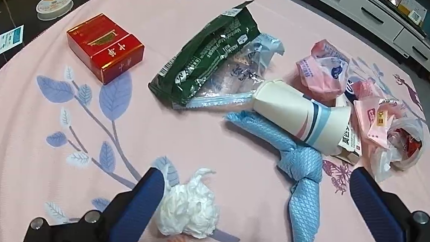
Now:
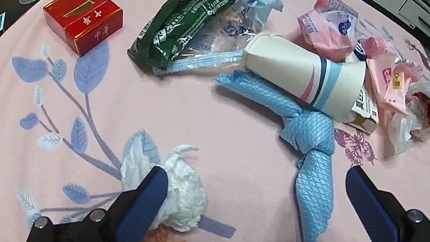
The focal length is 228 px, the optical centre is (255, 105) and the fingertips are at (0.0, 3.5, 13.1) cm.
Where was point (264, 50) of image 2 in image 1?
[269, 96]
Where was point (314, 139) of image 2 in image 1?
[305, 169]
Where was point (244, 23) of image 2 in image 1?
[251, 66]
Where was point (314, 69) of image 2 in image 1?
[308, 113]
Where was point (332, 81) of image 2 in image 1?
[322, 123]
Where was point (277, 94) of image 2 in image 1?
[277, 132]
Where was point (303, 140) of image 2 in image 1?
[297, 170]
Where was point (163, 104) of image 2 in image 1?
[181, 135]
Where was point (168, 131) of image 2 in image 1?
[186, 157]
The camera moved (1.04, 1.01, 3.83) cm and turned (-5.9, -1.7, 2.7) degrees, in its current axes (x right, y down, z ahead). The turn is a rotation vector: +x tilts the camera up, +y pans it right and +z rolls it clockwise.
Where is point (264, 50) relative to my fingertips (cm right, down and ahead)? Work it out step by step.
In image 1: (269, 96)
Lens distortion: too large to triangulate
Depth ≈ 15.8 cm
Right of the camera = (x - centre x) * depth / focal length = (264 - 255) * 15.8 / 228 = 0.6 cm
Down from the camera = (y - centre y) * depth / focal length = (50 - 105) * 15.8 / 228 = -3.8 cm
Offset = (right, down, depth) - fingertips = (0.6, -3.8, 15.8) - (0.0, 3.5, 13.1) = (0.6, -7.3, 2.7) cm
Between the fingers? no
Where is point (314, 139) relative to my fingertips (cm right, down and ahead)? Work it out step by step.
In image 1: (305, 169)
Lens distortion: small
Without the rotation = (305, 169) rotated by (5.9, 1.7, -2.7) degrees = (313, 142)
Disparity in y = 142 - 139 = 3 px, too small to triangulate
Depth ≈ 16.0 cm
Right of the camera ≈ 4.3 cm
Down from the camera ≈ 2.4 cm
Offset = (right, down, depth) - fingertips = (4.3, 2.4, 16.0) - (0.0, 3.5, 13.1) = (4.3, -1.1, 2.9) cm
Between the fingers? no
